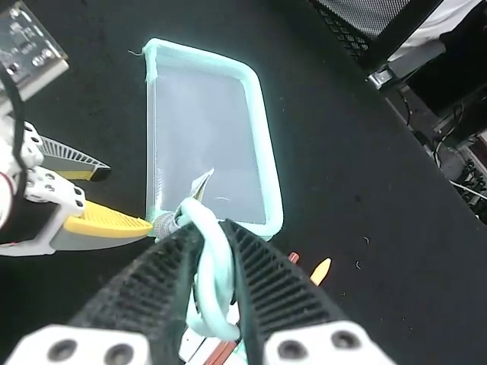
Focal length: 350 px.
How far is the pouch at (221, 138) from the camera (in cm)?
37.0
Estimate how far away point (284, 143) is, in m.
0.386
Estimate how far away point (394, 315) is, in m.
0.350
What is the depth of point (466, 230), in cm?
41.9
